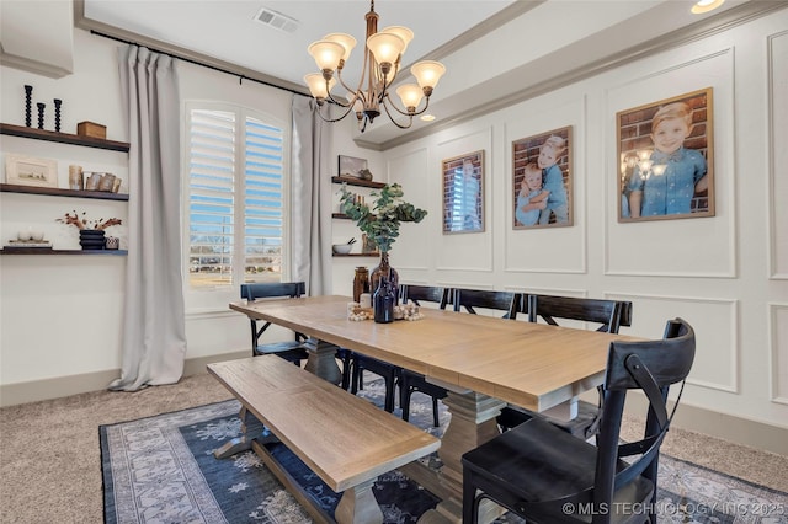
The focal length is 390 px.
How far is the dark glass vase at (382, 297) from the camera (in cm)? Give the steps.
Edge pixels: (383, 277), (383, 323)
Actual size ≈ 24.4 cm
Size in pixels = 323 - 277 = 46 px
Depth = focal length · actual size / size in pixels = 390 · 24.4 / 46 = 206.9 cm
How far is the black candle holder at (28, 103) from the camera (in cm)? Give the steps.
Edge pixels: (28, 84), (28, 127)
Actual size ≈ 33.4 cm
Size in pixels = 127 - 84 = 43 px
Depth = focal length · actual size / size in pixels = 390 · 33.4 / 43 = 302.9 cm
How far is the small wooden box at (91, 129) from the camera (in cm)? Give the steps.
Edge pixels: (76, 127), (107, 132)
Actual size ≈ 25.8 cm
Size in pixels = √((107 - 76)² + (132 - 127)²) = 31 px
Depth = focal length · actual size / size in pixels = 390 · 25.8 / 31 = 324.6 cm
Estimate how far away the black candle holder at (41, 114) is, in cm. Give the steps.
Edge pixels: (41, 102), (41, 129)
Actual size ≈ 21.4 cm
Size in pixels = 129 - 102 = 27 px
Depth = focal length · actual size / size in pixels = 390 · 21.4 / 27 = 309.1 cm
